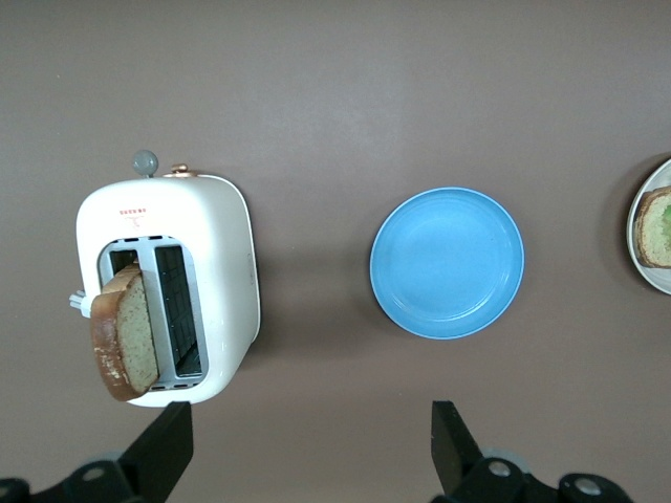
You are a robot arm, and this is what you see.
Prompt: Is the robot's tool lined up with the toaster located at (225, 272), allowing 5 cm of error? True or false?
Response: false

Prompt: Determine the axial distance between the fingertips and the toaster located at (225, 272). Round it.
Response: 23 cm

